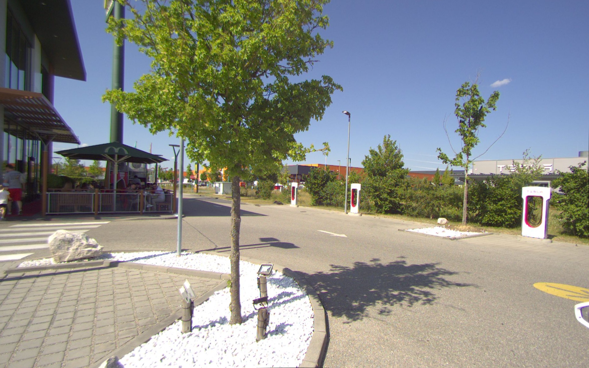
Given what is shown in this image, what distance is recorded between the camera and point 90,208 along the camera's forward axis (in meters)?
12.2

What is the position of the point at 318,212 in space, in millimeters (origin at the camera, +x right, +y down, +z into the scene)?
(1284, 1482, 17728)

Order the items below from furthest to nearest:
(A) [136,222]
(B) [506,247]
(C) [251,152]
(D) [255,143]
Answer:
(A) [136,222], (B) [506,247], (C) [251,152], (D) [255,143]

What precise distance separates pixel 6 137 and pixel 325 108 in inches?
623

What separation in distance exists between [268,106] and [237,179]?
3.48 feet

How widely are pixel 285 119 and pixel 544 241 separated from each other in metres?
10.8

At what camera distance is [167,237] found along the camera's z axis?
7.81 metres

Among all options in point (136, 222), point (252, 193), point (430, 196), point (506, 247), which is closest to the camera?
point (506, 247)

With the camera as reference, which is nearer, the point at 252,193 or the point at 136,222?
the point at 136,222

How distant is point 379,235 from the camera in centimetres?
949

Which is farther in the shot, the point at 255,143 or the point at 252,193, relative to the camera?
the point at 252,193

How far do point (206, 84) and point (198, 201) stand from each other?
2079 centimetres

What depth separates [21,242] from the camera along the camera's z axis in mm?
6878

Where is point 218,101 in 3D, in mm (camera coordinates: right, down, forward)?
(-744, -772, 2883)

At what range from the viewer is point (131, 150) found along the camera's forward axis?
42.8ft

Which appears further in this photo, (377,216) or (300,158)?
(377,216)

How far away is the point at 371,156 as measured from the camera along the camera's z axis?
24.3 metres

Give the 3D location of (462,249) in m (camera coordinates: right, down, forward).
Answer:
(4.44, 1.62, 8.10)

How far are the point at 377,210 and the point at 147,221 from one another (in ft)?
45.1

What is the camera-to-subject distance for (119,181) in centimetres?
2344

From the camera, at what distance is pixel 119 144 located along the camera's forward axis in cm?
1312

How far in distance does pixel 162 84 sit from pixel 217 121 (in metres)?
0.89

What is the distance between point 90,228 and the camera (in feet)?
29.4
